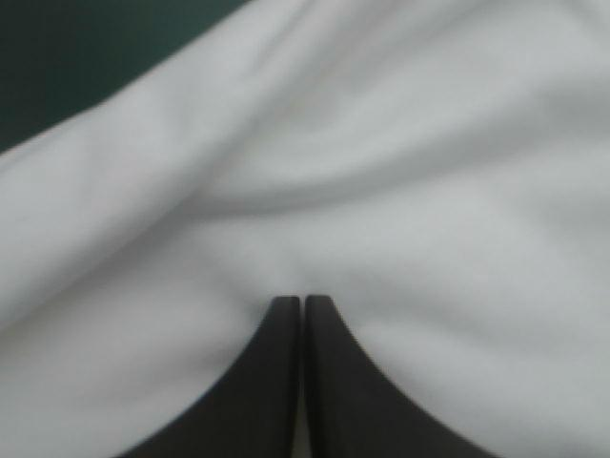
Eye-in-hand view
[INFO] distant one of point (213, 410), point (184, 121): point (184, 121)
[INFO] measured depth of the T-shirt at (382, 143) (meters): 0.130
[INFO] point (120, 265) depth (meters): 0.132
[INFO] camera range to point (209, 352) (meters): 0.127
